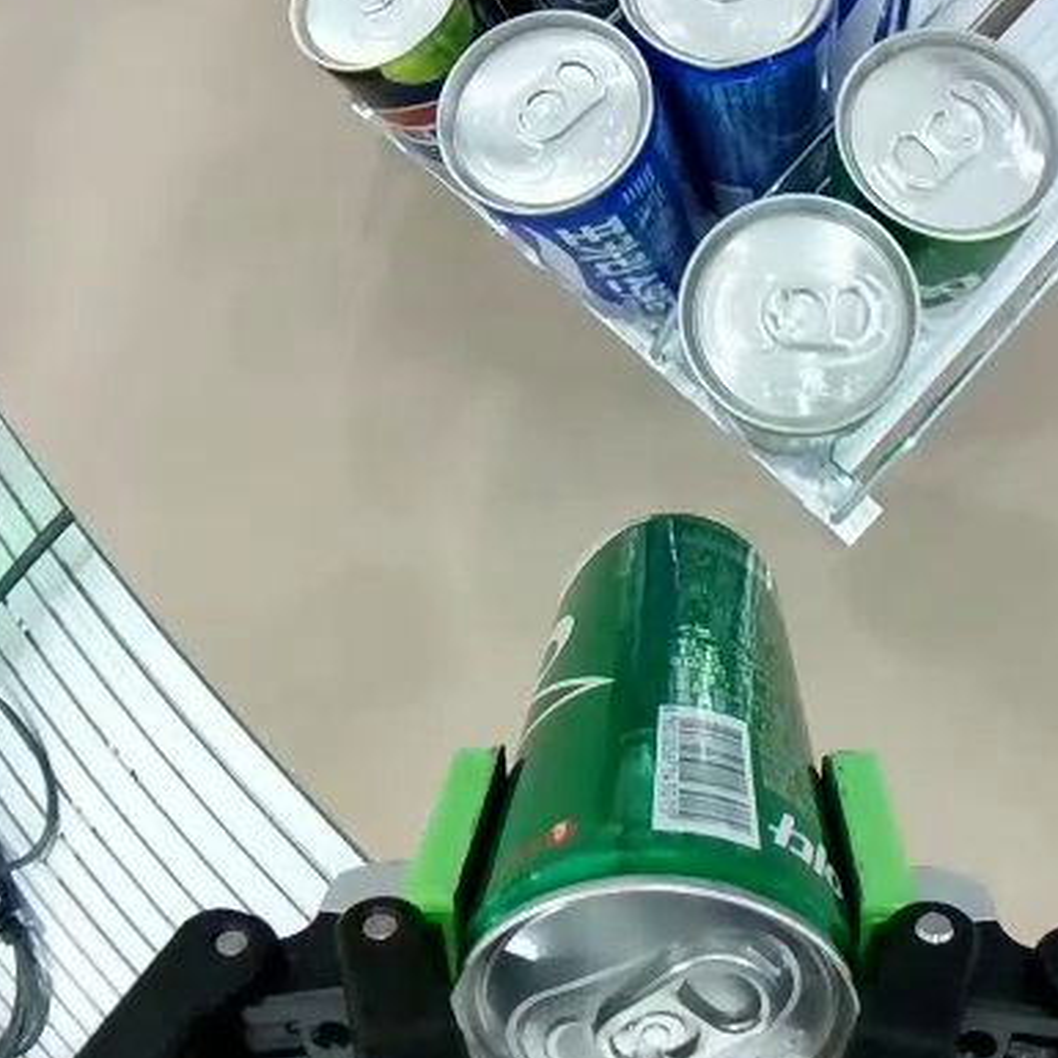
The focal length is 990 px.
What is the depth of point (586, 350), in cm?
35.8
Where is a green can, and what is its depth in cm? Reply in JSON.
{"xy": [671, 757], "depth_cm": 11.7}
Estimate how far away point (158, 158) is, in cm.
39.0
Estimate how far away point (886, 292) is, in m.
0.204
